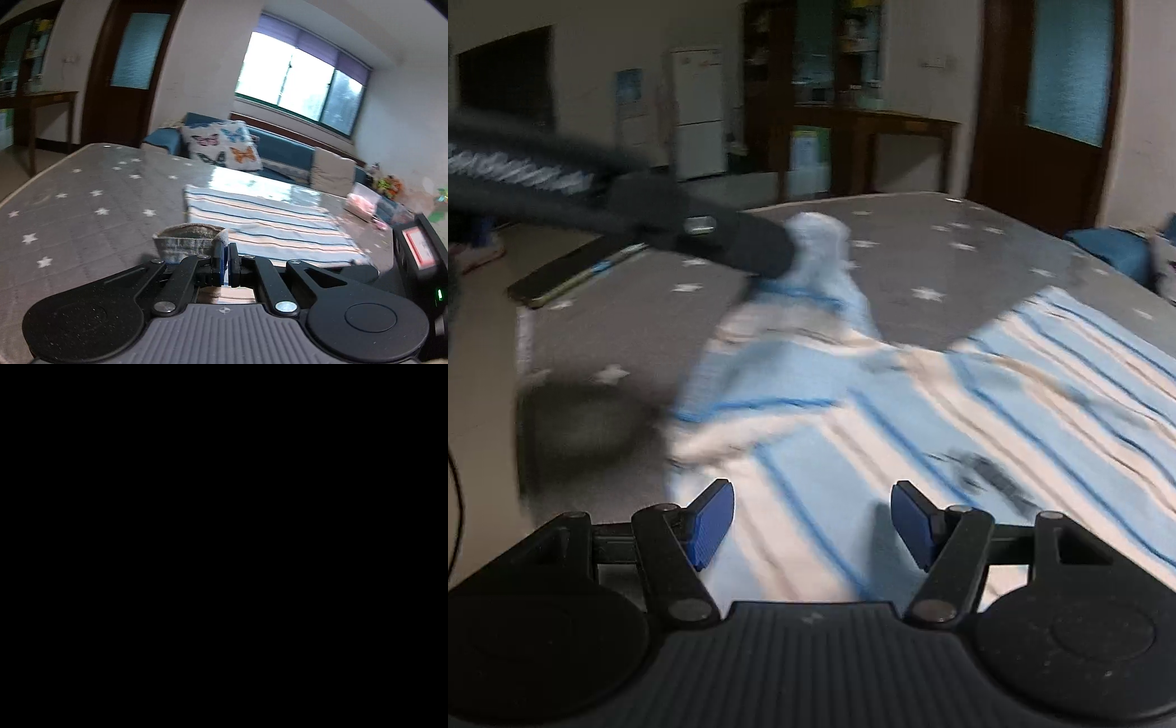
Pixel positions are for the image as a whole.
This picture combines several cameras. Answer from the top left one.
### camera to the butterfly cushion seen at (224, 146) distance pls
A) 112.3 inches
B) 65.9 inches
B

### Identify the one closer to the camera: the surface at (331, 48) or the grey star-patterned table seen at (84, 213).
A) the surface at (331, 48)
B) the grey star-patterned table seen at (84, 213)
B

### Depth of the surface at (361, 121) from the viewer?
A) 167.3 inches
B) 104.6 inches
B

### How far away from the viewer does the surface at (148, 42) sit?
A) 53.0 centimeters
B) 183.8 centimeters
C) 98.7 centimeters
B

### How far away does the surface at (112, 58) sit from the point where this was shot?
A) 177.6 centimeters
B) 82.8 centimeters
A

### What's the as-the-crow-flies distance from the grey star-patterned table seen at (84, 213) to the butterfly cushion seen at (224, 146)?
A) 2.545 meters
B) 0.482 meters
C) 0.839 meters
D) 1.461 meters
D

